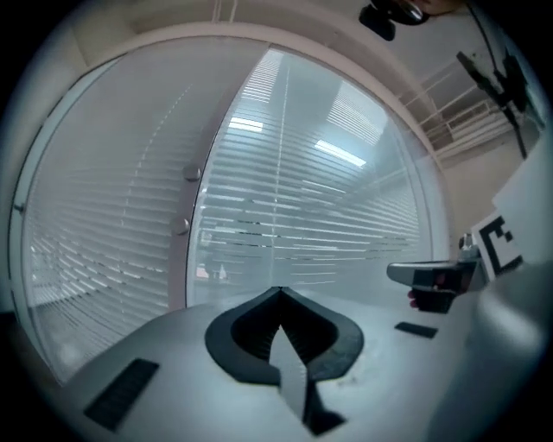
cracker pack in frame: No.
blinds position in the image: [302, 216]
pixel [333, 211] observed depth (centimetres): 30.8
depth of pixel [180, 213] (centimetres): 20.7
